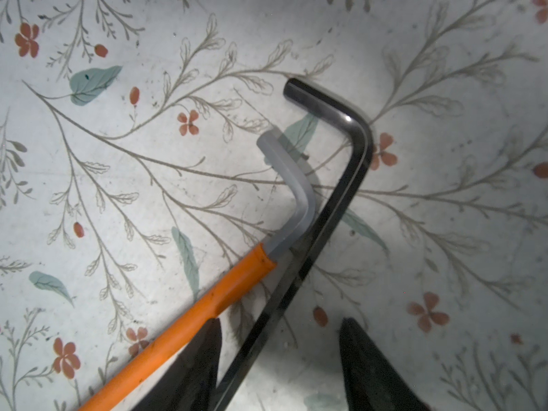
Is the surface at [279, 279] more than 5 cm from where the picture was taken?

Yes

dist the surface at [513, 258] to the black hex key at [320, 228]?

7.2 cm

The surface at [123, 223] vs the black hex key at [320, 228], which is nearer the lens?

The black hex key at [320, 228]

what is distance of the surface at [467, 323] to the camera

8.6 cm

Relative to the camera, is the surface at [83, 190] farther off than the surface at [513, 258]?

Yes

